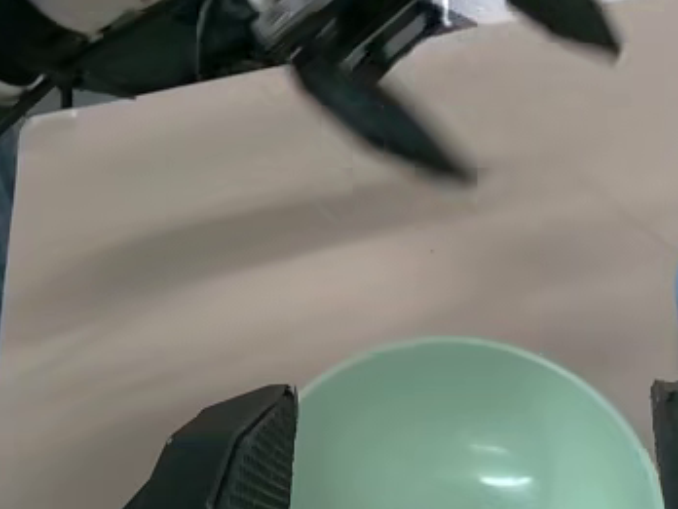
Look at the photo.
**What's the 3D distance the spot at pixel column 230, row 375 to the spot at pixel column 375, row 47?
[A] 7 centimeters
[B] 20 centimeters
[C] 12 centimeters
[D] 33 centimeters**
B

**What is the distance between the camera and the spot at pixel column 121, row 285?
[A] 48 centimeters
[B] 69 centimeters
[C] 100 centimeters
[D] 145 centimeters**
A

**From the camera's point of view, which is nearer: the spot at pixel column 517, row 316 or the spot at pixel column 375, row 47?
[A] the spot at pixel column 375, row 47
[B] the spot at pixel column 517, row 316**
A

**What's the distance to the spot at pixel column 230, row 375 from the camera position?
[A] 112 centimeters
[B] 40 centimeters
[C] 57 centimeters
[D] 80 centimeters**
B

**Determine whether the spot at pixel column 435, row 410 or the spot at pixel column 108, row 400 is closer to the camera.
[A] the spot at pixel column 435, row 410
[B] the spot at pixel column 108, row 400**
A

